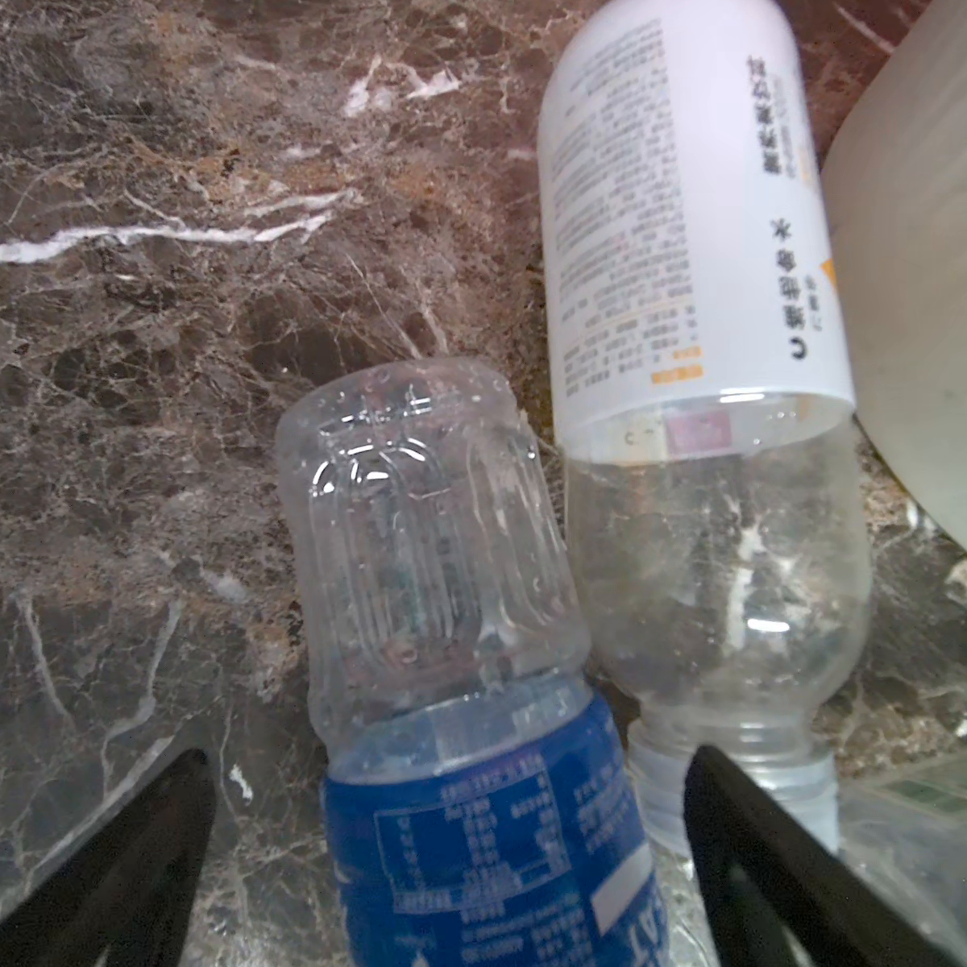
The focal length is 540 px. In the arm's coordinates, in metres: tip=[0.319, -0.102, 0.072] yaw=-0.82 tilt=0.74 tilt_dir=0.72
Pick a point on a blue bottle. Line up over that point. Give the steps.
Blue bottle: pixel (432, 544)
Spot straight below the gripper: (439, 781)
Error right in the image ≈ -0.002 m
Error up in the image ≈ 0.039 m
Image right, in the arm's axes = (cos(yaw), sin(yaw)) = (cos(-0.82), sin(-0.82)) = (0.682, -0.731)
Image up, in the arm's axes = (-sin(yaw), cos(yaw)) = (0.731, 0.682)
Move = error right * image right + error up * image up = -0.002 * (0.682, -0.731) + 0.039 * (0.731, 0.682) = (0.027, 0.028) m
Goal = tip + move = (0.319, -0.102) + (0.027, 0.028) = (0.346, -0.074) m
Distance to move = sqrt(0.027^2 + 0.028^2) = 0.039 m
Already lined up (within 0.02 m)? 0.039 >= 0.02, so no
